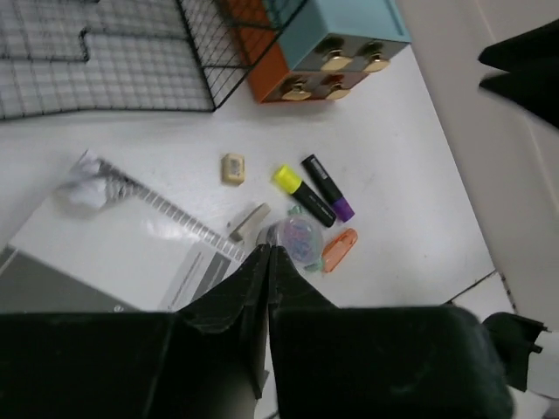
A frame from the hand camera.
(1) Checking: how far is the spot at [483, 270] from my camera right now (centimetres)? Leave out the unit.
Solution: 67.7
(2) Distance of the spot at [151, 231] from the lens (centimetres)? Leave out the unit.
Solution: 33.9
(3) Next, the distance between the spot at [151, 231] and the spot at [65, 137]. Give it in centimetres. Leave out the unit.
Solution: 11.8
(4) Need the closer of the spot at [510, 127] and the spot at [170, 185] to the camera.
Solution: spot at [170, 185]
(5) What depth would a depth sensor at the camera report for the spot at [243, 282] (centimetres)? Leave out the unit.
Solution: 9.8
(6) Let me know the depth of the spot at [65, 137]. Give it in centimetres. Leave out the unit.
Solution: 31.8
